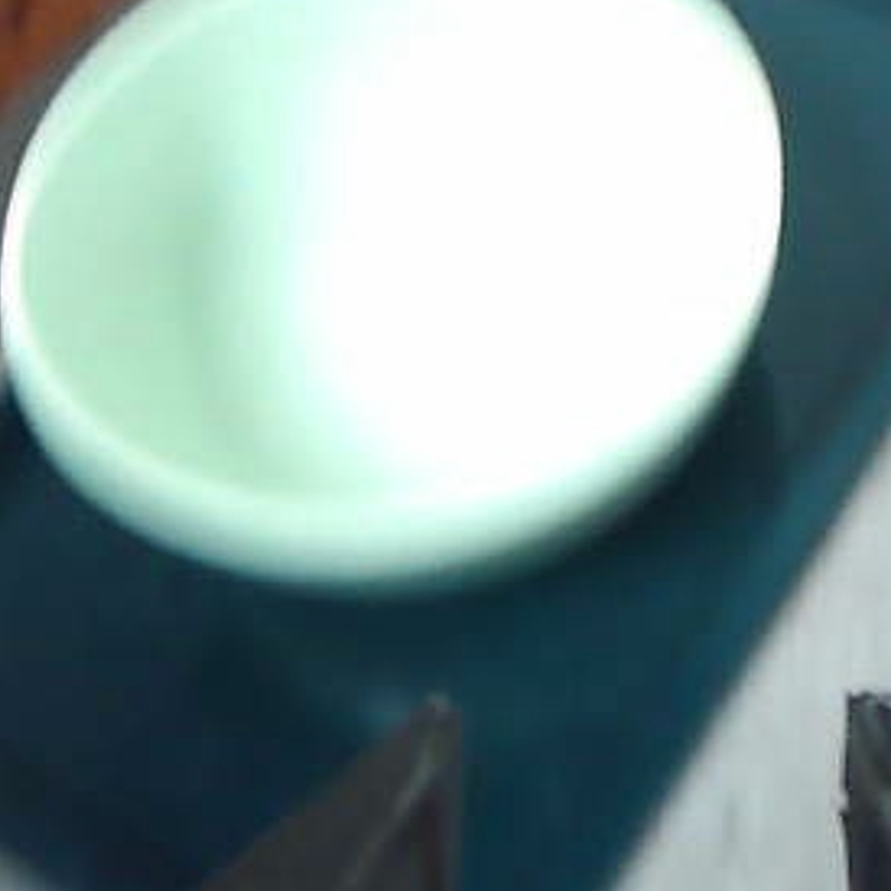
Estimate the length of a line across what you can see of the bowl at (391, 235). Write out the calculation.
True size ≈ 12.9 cm
Opposite edges: (10, 203), (767, 279)
Apparent size = √((767 - 10)² + (279 - 203)²) = 761 px
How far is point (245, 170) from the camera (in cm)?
28.6
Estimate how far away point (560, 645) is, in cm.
27.1
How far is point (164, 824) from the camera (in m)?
0.26
